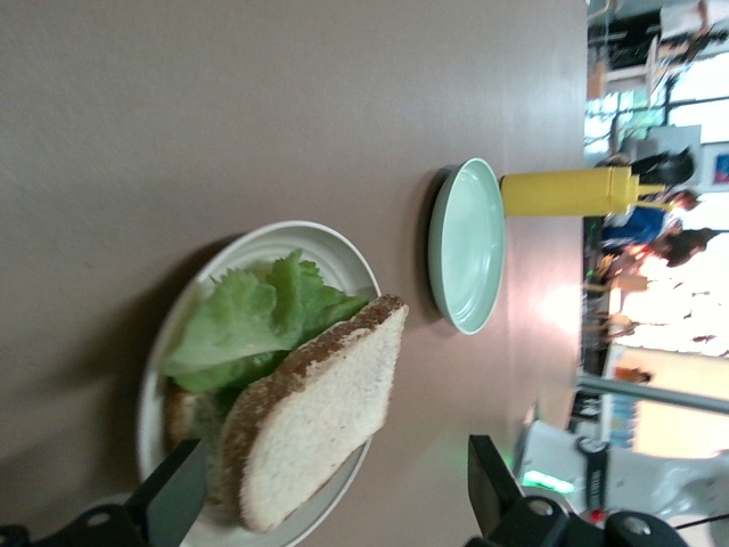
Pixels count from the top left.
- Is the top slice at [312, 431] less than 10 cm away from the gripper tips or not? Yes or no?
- yes
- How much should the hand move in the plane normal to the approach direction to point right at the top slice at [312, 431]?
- 2.0 cm left; 2.7 cm down
